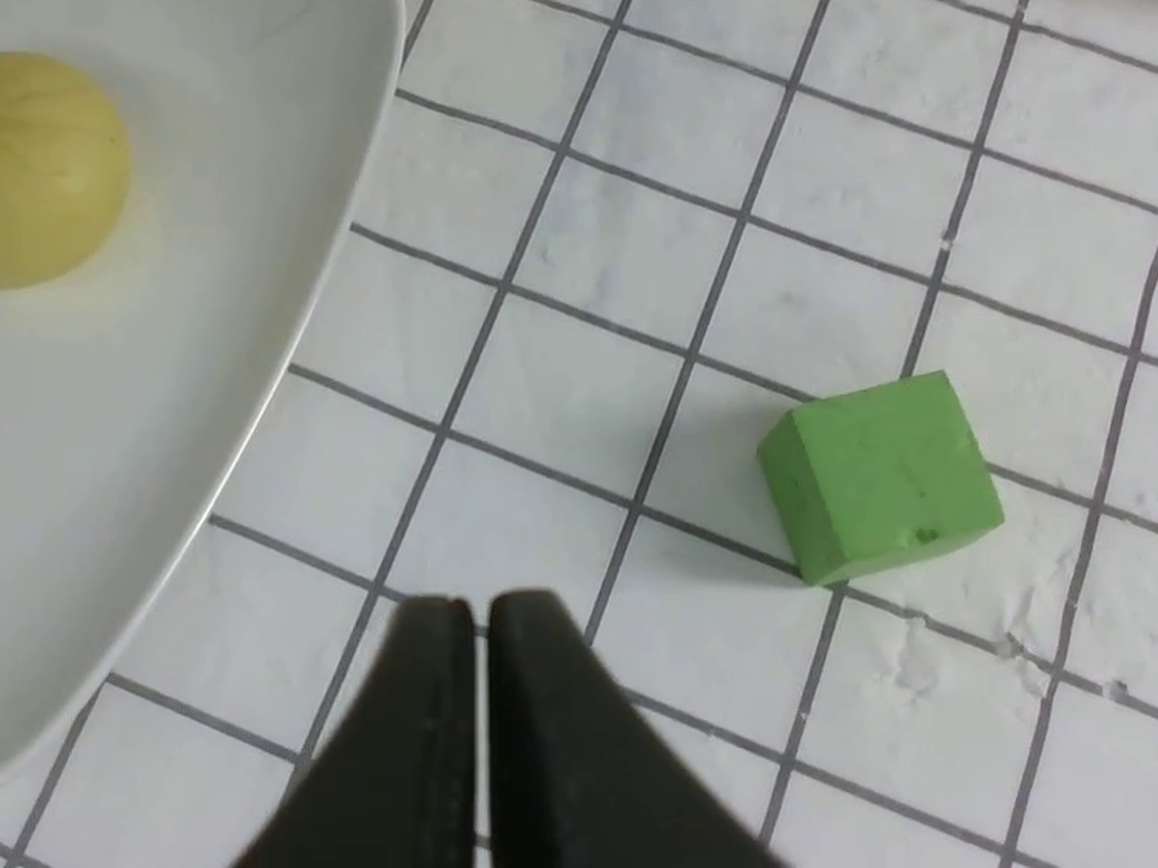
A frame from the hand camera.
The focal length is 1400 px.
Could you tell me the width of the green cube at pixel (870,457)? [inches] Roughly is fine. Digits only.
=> 2
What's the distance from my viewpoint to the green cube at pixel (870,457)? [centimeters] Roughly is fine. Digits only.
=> 29
